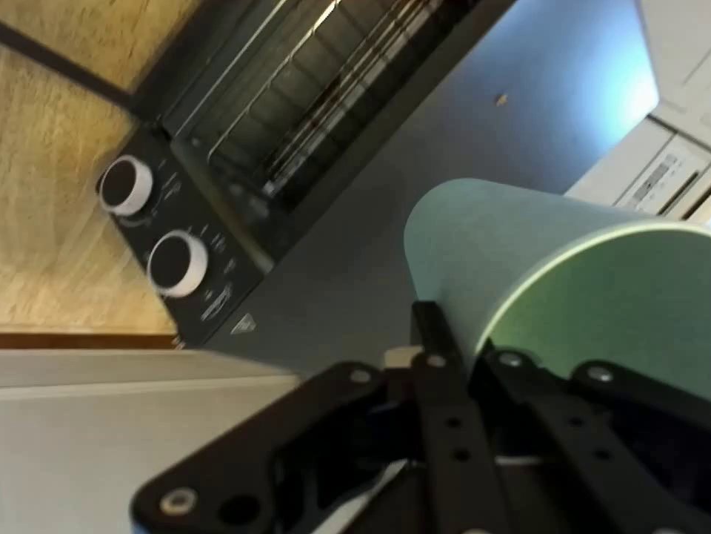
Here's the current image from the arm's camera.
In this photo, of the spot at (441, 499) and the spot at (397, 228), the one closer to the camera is the spot at (441, 499).
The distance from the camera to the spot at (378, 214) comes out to 34 cm.
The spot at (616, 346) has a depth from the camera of 19 cm.
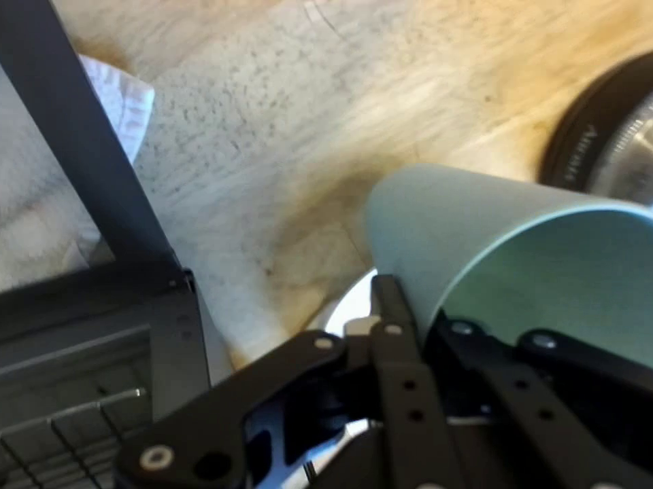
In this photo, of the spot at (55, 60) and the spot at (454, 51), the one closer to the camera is the spot at (55, 60).
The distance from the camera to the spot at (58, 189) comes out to 26 cm.
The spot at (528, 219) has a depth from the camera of 13 cm.
